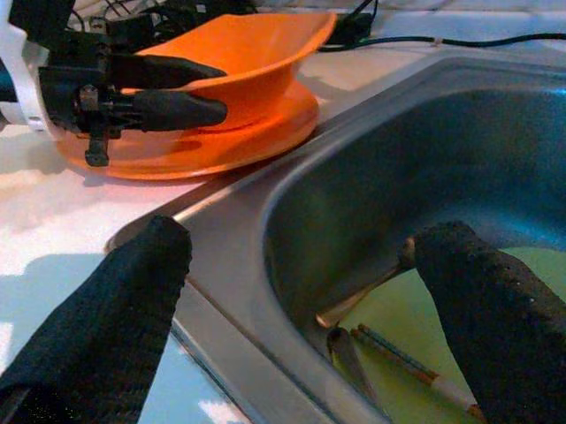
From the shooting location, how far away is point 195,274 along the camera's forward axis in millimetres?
181

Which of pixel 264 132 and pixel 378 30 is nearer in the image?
pixel 264 132

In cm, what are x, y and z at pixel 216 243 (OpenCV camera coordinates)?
(-3.7, 1.9, 20.0)

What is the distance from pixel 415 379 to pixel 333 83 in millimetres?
305

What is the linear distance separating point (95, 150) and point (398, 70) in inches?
13.34

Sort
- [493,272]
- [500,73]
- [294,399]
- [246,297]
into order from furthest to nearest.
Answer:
[500,73] > [246,297] > [294,399] > [493,272]

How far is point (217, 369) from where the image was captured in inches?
5.42

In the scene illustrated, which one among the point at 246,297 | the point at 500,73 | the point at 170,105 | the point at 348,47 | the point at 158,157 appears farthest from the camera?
the point at 348,47

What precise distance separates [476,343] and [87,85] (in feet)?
0.725

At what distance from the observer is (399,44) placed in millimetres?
481

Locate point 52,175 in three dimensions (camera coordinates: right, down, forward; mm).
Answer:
(-194, -29, 297)

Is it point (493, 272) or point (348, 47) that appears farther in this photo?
point (348, 47)

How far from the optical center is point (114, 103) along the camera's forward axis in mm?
207

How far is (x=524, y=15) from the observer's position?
0.391 m

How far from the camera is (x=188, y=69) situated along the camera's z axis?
23.8cm

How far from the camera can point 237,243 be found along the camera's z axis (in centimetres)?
19.9

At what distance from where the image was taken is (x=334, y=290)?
347 mm

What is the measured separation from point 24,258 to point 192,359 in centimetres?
14.2

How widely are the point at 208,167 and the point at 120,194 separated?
0.074 meters

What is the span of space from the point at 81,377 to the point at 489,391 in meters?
0.076

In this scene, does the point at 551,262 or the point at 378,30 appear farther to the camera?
the point at 378,30

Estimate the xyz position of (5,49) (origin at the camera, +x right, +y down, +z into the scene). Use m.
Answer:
(-0.135, -0.079, 0.172)

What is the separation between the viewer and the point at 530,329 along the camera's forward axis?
6.1 cm
